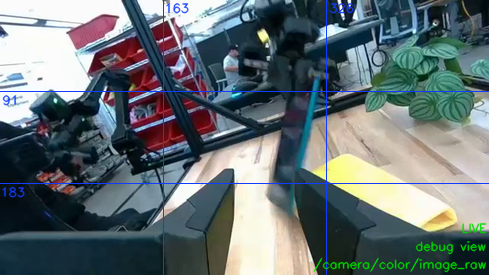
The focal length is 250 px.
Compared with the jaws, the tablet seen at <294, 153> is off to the right.
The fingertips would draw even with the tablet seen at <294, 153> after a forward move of 23.6 cm.
